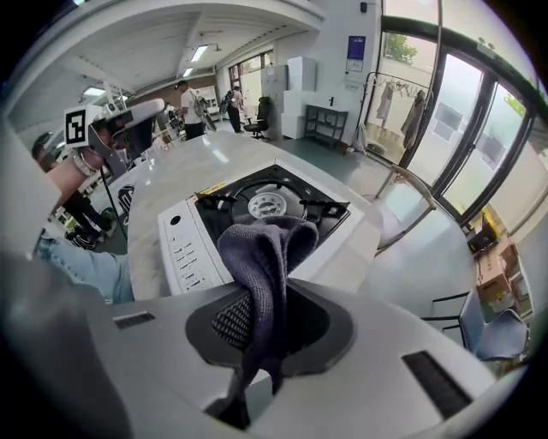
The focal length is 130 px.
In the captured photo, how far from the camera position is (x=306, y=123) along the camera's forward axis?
7.291 feet

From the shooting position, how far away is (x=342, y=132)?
6.674 feet

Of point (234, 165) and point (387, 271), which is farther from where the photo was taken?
point (387, 271)

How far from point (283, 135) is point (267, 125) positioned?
541 mm

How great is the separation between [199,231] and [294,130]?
2877 mm

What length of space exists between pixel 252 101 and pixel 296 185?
471.0cm

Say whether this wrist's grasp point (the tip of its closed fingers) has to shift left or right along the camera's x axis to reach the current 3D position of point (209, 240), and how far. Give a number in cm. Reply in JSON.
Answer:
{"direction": "left", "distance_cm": 9.1}

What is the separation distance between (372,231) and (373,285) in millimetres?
940

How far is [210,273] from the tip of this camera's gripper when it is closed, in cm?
9.0

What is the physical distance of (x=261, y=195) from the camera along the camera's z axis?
0.798ft

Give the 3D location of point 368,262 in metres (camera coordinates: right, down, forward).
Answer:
(0.194, 0.096, 0.227)

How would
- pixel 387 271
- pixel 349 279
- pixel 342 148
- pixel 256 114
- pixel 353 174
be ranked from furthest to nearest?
pixel 256 114
pixel 342 148
pixel 353 174
pixel 387 271
pixel 349 279

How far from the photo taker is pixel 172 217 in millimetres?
209

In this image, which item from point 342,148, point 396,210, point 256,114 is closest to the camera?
point 396,210

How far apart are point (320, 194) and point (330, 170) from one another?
1804 mm

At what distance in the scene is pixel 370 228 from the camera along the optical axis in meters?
0.284

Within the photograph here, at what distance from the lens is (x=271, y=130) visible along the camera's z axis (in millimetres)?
2929

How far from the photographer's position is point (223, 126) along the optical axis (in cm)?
427.9

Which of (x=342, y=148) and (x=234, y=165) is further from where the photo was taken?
(x=342, y=148)

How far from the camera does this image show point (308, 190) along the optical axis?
0.249m

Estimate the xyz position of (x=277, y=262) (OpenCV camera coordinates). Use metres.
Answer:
(0.002, 0.030, 0.080)

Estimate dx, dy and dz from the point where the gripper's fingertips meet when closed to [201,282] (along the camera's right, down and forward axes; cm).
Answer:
(-8.6, 3.1, 3.5)

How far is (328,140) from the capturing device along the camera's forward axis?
2156mm

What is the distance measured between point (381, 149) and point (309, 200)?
280.3cm

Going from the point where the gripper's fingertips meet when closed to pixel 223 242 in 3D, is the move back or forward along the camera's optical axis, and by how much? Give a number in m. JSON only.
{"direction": "back", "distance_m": 0.021}

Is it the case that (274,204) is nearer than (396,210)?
Yes

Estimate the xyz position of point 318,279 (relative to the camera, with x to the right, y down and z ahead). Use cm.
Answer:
(7.7, 11.2, 21.4)
